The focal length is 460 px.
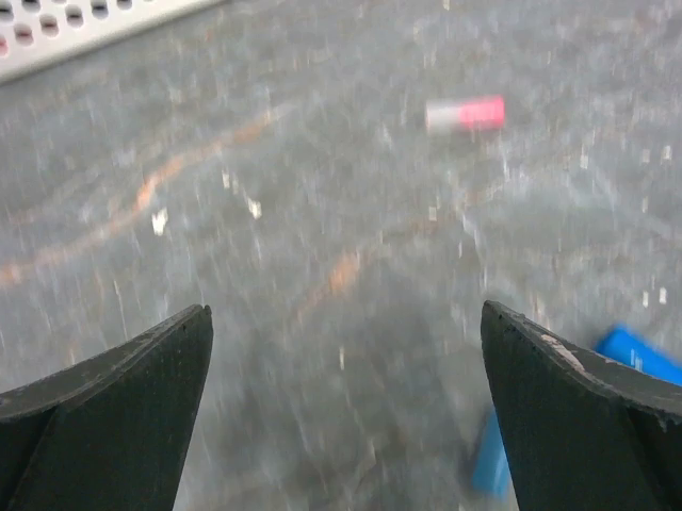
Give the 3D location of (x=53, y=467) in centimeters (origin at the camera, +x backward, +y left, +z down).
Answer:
(-7.0, 4.3, 3.2)

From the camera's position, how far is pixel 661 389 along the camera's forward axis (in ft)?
0.26

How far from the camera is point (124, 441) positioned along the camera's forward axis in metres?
0.09

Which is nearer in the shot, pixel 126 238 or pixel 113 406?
pixel 113 406

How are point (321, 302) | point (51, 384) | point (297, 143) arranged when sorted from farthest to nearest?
point (297, 143) > point (321, 302) > point (51, 384)

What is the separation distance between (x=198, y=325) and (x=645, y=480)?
0.11m

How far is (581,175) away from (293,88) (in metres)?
0.16

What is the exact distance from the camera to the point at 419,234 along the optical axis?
0.21 metres

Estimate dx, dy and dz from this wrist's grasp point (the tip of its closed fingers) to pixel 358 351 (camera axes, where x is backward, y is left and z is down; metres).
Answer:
(-0.040, -0.005, 0.021)

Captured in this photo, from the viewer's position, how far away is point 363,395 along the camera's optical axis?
0.18 meters

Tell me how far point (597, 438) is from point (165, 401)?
0.09 m

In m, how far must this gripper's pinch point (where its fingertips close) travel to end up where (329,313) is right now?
0.05

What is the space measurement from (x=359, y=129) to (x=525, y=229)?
9.9 centimetres

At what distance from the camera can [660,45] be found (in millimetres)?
250

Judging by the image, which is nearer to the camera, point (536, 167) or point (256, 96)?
point (536, 167)

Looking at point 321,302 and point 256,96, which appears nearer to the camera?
point 321,302

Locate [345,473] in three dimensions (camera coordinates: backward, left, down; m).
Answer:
(-0.169, -0.002, 0.080)

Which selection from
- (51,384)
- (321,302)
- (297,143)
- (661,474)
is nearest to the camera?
(661,474)

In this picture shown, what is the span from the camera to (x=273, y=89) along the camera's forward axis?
26.2 cm

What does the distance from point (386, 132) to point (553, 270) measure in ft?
0.35

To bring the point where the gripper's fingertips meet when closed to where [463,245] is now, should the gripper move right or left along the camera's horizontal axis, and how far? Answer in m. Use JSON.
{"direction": "right", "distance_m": 0.053}

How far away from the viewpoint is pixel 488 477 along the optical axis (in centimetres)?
15.8

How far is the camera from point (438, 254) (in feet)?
0.67

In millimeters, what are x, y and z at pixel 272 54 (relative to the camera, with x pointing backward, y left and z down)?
(-275, 41, -120)

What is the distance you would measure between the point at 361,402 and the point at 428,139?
0.442ft

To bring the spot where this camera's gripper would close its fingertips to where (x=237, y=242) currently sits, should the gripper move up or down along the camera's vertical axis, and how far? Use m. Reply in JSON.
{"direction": "up", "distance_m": 0.025}

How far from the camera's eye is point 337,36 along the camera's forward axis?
10.92 inches
